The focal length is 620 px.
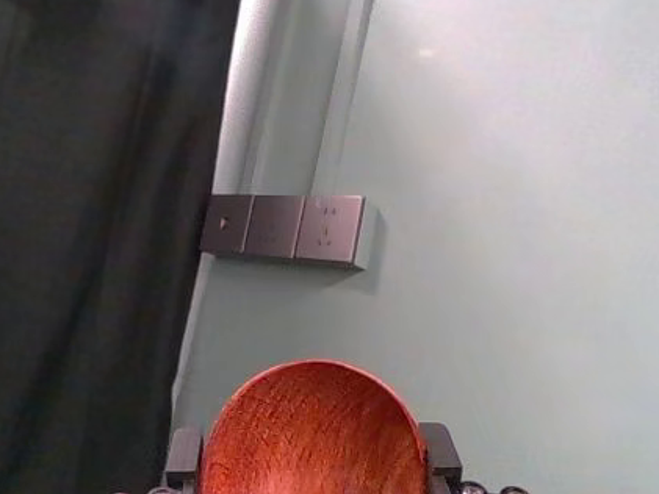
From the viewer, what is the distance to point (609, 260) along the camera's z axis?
64.1 cm

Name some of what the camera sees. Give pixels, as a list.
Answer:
- wooden spoon (310, 472)

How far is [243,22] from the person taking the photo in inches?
38.36

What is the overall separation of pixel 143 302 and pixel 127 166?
194 mm

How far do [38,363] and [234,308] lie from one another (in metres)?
0.270

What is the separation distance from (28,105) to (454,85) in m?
0.539

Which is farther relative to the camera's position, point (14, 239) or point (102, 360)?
point (102, 360)

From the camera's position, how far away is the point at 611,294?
2.078 ft

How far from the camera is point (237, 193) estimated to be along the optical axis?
908 mm

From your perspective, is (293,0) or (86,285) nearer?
(86,285)

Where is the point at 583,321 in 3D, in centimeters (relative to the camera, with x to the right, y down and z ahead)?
(25.0, 7.3, 64.1)

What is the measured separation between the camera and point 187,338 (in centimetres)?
89.3

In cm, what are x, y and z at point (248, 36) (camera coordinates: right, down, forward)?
(-13.1, -33.8, 96.7)

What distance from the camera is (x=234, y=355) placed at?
0.856 m

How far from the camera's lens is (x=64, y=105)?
2.557ft

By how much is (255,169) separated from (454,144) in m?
0.303

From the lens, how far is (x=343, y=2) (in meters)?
0.907

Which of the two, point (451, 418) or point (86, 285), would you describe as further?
point (86, 285)
